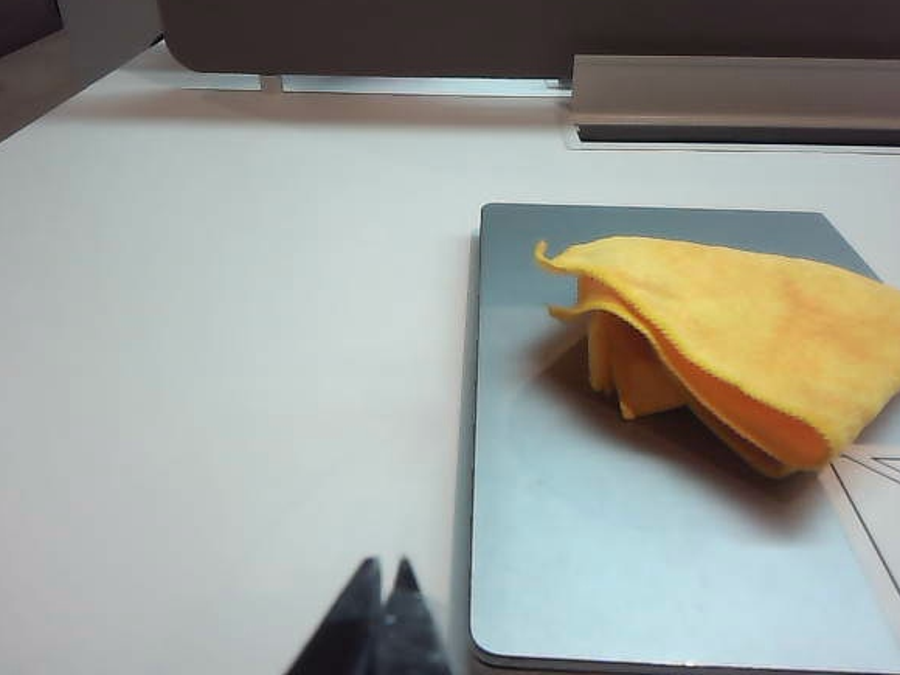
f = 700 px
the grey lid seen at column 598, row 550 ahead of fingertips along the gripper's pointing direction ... 10.9 cm
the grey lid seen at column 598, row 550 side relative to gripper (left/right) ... Right
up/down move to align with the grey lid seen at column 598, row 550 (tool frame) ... 11.4 cm down
